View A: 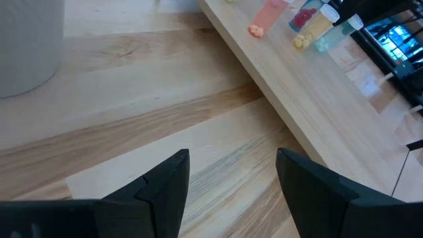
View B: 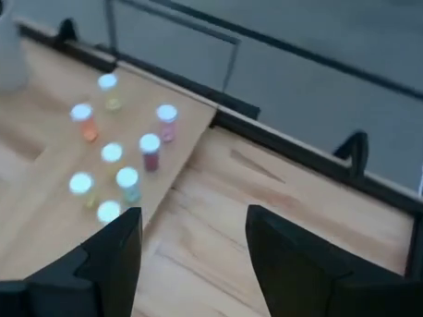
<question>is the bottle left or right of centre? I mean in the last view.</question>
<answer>left</answer>
